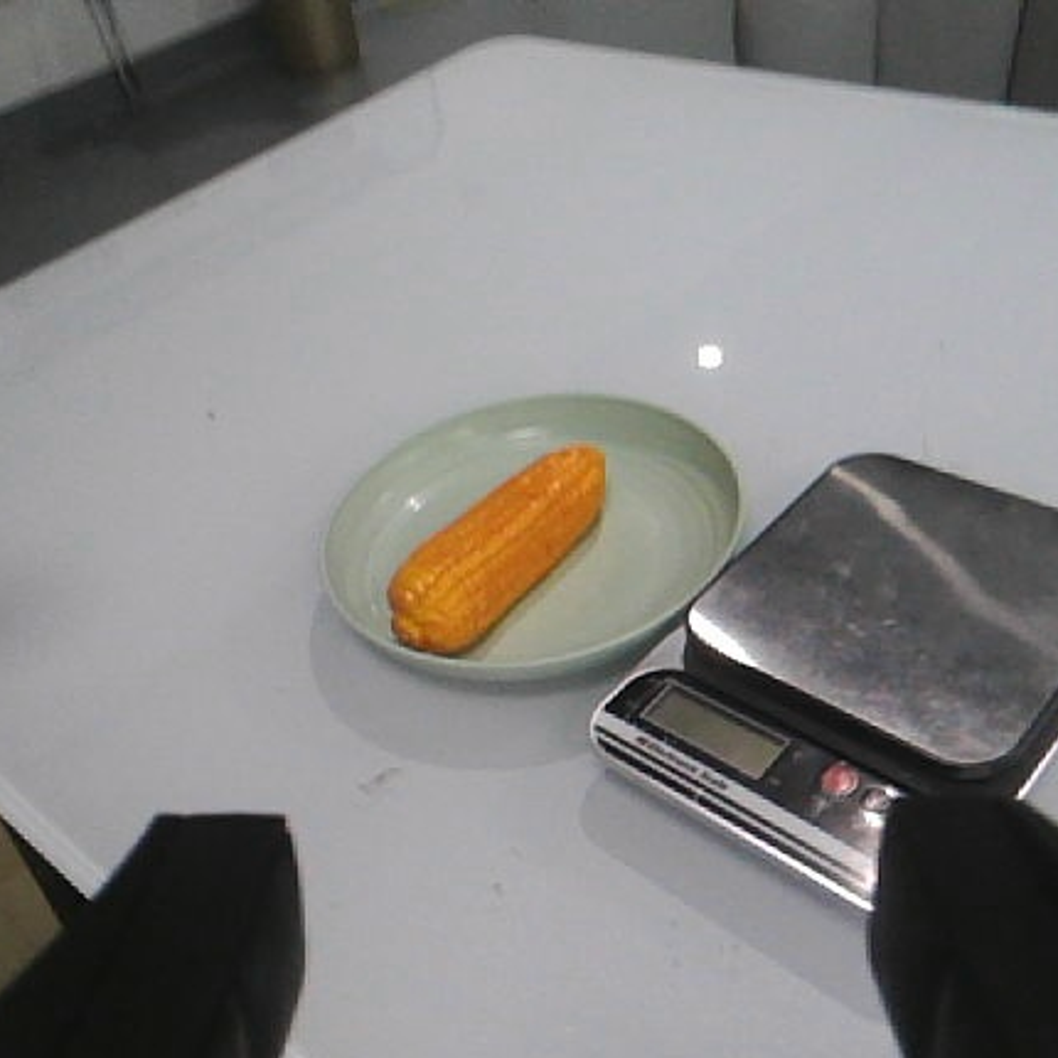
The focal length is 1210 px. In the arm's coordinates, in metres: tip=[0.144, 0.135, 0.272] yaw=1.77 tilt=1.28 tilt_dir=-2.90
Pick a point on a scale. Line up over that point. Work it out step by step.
Scale: at (918, 628)
Spot straight below the gripper: below the picture
Offset right in the picture ≈ 0.096 m
Offset up in the picture ≈ 0.270 m
Picture right, in the arm's axes = (cos(yaw), sin(yaw)) = (cos(1.77), sin(1.77)) = (-0.198, 0.980)
Picture up, in the arm's axes = (-sin(yaw), cos(yaw)) = (-0.980, -0.198)
Move = offset right × picture right + offset up × picture up = 0.096 × (-0.198, 0.980) + 0.270 × (-0.980, -0.198) = (-0.284, 0.041) m
Target = tip + move = (0.144, 0.135) + (-0.284, 0.041) = (-0.140, 0.176) m
Length of the move = √((-0.284)² + 0.041²) = 0.287 m
Lined up to begin with (within 0.02 m)? 0.287 ≥ 0.02, so no
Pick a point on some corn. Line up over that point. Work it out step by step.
Corn: at (458, 584)
Spot straight below the gripper: below the picture
Offset right in the picture ≈ -0.081 m
Offset up in the picture ≈ 0.325 m
Picture right, in the arm's axes = (cos(yaw), sin(yaw)) = (cos(1.77), sin(1.77)) = (-0.198, 0.980)
Picture up, in the arm's axes = (-sin(yaw), cos(yaw)) = (-0.980, -0.198)
Move = offset right × picture right + offset up × picture up = -0.081 × (-0.198, 0.980) + 0.325 × (-0.980, -0.198) = (-0.302, -0.144) m
Target = tip + move = (0.144, 0.135) + (-0.302, -0.144) = (-0.158, -0.009) m
Length of the move = √((-0.302)² + (-0.144)²) = 0.335 m
Lined up to begin with (within 0.02 m)? 0.335 ≥ 0.02, so no
